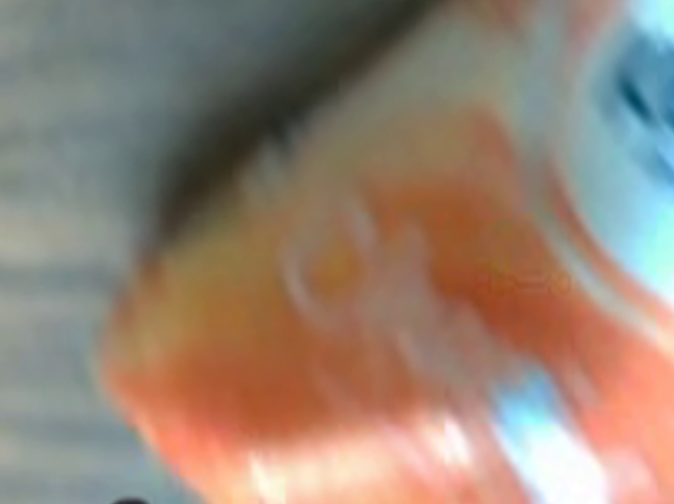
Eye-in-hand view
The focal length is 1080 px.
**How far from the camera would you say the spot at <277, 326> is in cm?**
11 cm

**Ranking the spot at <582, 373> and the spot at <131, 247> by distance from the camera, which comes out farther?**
The spot at <131, 247>

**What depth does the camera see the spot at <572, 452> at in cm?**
11 cm

